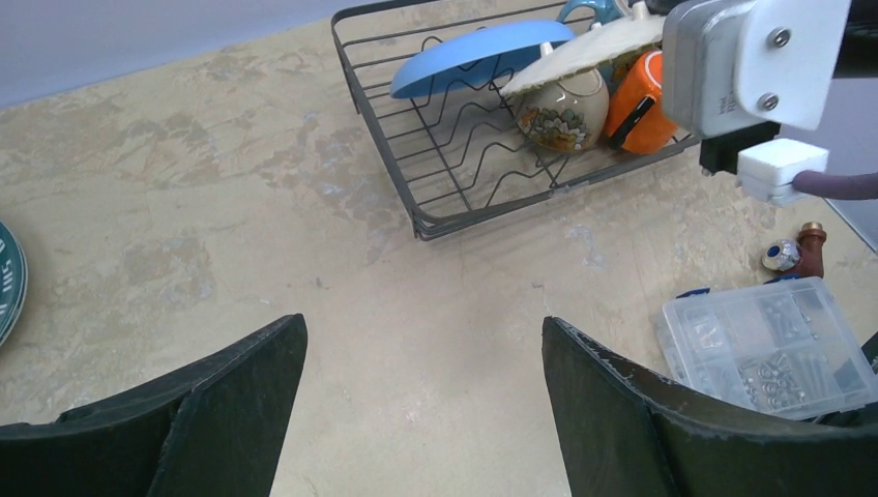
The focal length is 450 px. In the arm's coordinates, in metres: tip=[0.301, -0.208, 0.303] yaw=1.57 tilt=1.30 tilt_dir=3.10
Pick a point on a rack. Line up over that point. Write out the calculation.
Rack: at (470, 173)
Where the gripper would land: (391, 415)
Error right in the picture ~ 0.077 m
Error up in the picture ~ 0.268 m
Picture right, in the arm's axes = (cos(yaw), sin(yaw)) = (cos(1.57), sin(1.57)) = (0.001, 1.000)
Picture up, in the arm's axes = (-sin(yaw), cos(yaw)) = (-1.000, 0.001)
Move = error right * picture right + error up * picture up = 0.077 * (0.001, 1.000) + 0.268 * (-1.000, 0.001) = (-0.268, 0.077) m
Target = tip + move = (0.301, -0.208) + (-0.268, 0.077) = (0.033, -0.131) m
Distance to move = sqrt((-0.268)**2 + 0.077**2) = 0.279 m
Lined up already (within 0.02 m)? 0.279 >= 0.02, so no
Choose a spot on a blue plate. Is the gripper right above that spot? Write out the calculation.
Blue plate: at (479, 56)
Where the gripper would land: (391, 415)
Error right in the picture ~ 0.053 m
Error up in the picture ~ 0.269 m
Picture right, in the arm's axes = (cos(yaw), sin(yaw)) = (cos(1.57), sin(1.57)) = (0.001, 1.000)
Picture up, in the arm's axes = (-sin(yaw), cos(yaw)) = (-1.000, 0.001)
Move = error right * picture right + error up * picture up = 0.053 * (0.001, 1.000) + 0.269 * (-1.000, 0.001) = (-0.269, 0.053) m
Target = tip + move = (0.301, -0.208) + (-0.269, 0.053) = (0.032, -0.155) m
Distance to move = sqrt((-0.269)**2 + 0.053**2) = 0.274 m
Lined up (within 0.02 m)? 0.274 >= 0.02, so no
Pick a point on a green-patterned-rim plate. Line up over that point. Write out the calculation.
Green-patterned-rim plate: at (13, 264)
Where the gripper would land: (391, 415)
Error right in the picture ~ -0.334 m
Error up in the picture ~ 0.112 m
Picture right, in the arm's axes = (cos(yaw), sin(yaw)) = (cos(1.57), sin(1.57)) = (0.001, 1.000)
Picture up, in the arm's axes = (-sin(yaw), cos(yaw)) = (-1.000, 0.001)
Move = error right * picture right + error up * picture up = -0.334 * (0.001, 1.000) + 0.112 * (-1.000, 0.001) = (-0.112, -0.334) m
Target = tip + move = (0.301, -0.208) + (-0.112, -0.334) = (0.189, -0.542) m
Distance to move = sqrt((-0.112)**2 + (-0.334)**2) = 0.352 m
Lined up already (within 0.02 m)? 0.352 >= 0.02, so no
